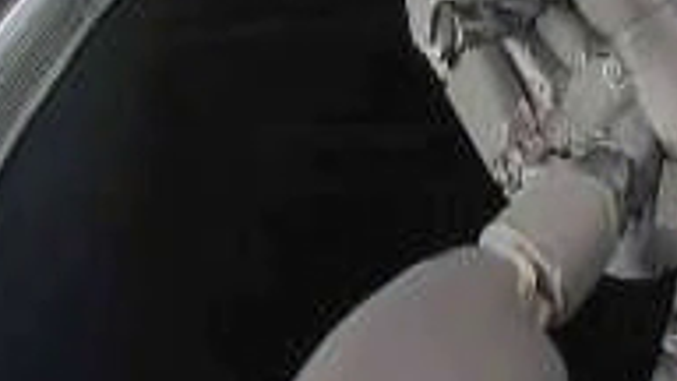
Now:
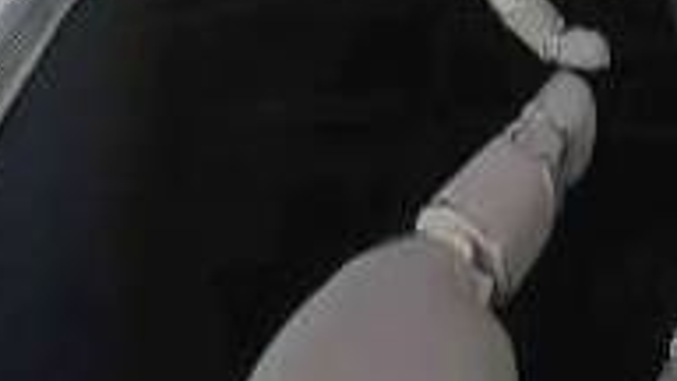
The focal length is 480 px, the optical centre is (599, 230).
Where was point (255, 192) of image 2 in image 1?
[277, 219]
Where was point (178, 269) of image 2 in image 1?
[197, 291]
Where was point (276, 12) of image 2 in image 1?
[304, 35]
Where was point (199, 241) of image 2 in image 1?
[219, 265]
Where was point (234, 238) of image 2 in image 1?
[255, 264]
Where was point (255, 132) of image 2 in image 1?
[279, 157]
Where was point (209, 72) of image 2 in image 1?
[235, 92]
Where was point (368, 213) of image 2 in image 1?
[390, 249]
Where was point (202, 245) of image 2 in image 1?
[222, 269]
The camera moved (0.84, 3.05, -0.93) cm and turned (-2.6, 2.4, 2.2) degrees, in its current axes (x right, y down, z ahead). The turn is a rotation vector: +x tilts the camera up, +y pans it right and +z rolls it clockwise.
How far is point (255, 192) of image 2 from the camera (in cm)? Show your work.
Same point in image 1: (277, 219)
Lens distortion: too large to triangulate
Estimated depth ≈ 79.1 cm
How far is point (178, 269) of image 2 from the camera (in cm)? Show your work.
Same point in image 1: (197, 291)
Lens distortion: too large to triangulate
Estimated depth ≈ 68.2 cm
